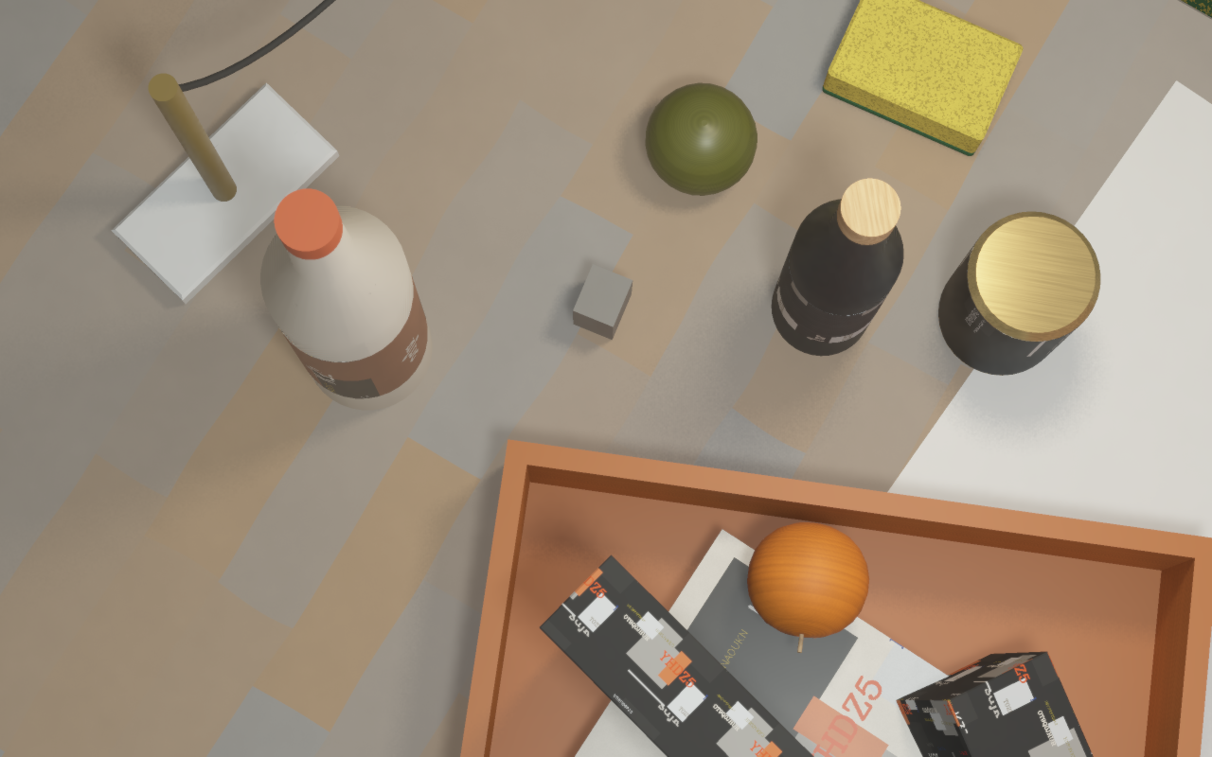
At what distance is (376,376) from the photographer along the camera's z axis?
1211mm

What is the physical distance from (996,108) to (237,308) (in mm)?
469

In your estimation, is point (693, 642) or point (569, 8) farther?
point (569, 8)

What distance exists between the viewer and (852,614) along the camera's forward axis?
1199 mm

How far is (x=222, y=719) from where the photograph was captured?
4.168 ft

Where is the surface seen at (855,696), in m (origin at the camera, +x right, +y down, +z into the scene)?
(0.141, 0.180, 1.239)

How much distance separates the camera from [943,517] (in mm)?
1221

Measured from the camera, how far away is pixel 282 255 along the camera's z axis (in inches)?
42.96

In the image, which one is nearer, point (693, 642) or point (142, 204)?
point (693, 642)

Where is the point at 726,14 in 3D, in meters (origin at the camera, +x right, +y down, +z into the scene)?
(0.074, -0.225, 1.352)

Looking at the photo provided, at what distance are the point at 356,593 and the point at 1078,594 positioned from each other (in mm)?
423

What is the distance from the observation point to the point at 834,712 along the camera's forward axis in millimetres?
1238

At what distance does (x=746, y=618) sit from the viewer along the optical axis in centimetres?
124.7

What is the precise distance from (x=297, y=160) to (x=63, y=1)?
183 mm

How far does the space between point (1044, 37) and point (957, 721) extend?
1.451 feet

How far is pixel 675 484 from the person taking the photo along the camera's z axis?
48.12 inches

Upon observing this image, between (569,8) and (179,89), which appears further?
(569,8)
